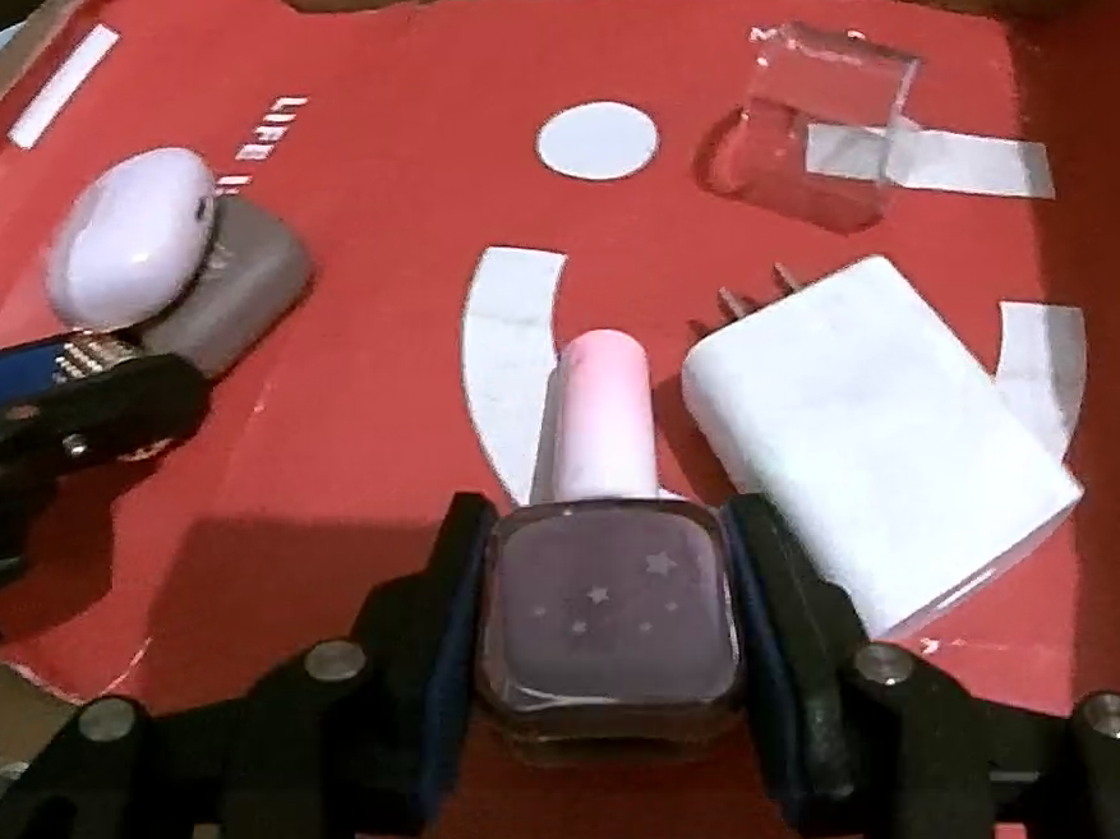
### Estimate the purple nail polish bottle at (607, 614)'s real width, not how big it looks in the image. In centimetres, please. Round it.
I'd say 3 cm.

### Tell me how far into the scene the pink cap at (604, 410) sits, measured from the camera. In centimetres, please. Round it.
It's about 13 cm away.

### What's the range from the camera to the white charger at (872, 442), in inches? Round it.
The depth is 5 in.

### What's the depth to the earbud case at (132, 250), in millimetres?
Its depth is about 152 mm.

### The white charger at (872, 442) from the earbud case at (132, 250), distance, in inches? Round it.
Around 6 in, point to point.

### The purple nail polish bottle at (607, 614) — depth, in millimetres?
It's 94 mm away.

